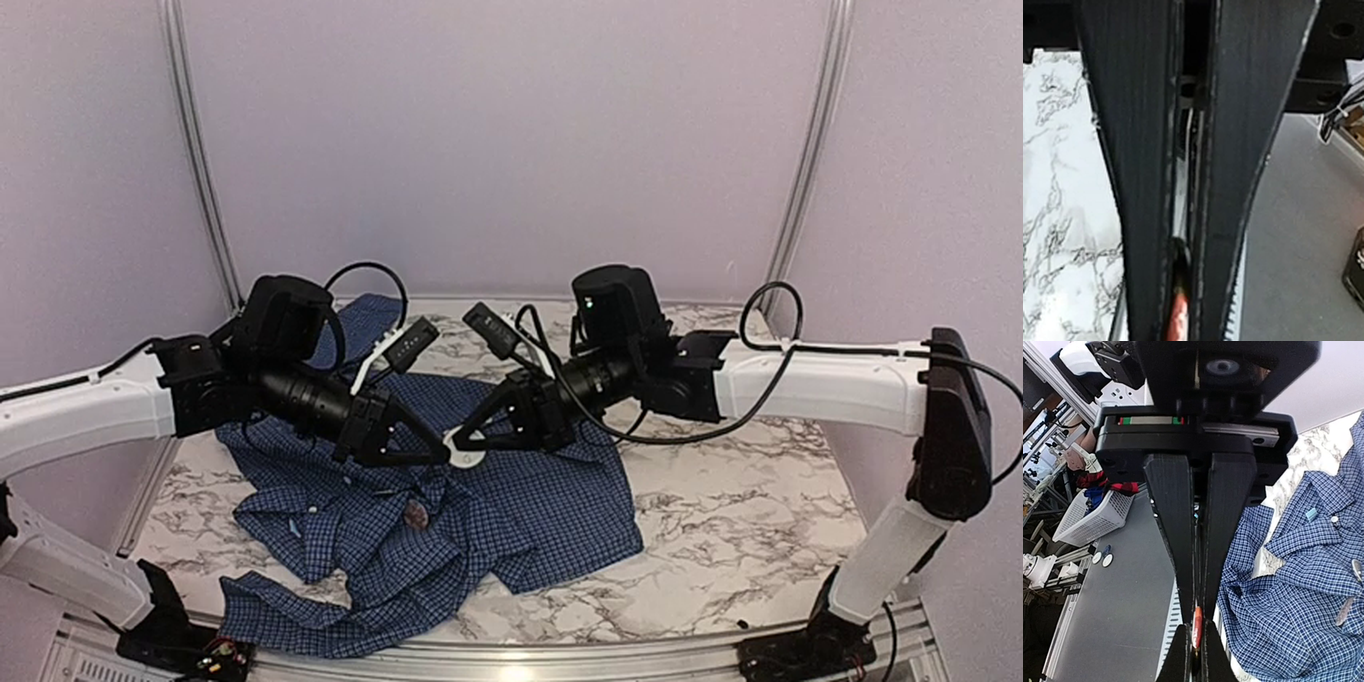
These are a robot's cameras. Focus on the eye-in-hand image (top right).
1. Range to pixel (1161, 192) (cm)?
7.8 centimeters
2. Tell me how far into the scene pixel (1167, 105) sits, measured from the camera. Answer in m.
0.078 meters
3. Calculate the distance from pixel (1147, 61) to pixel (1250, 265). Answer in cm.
45.6 centimeters
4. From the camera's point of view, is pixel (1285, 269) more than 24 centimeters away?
yes
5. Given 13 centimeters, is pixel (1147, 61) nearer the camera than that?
yes
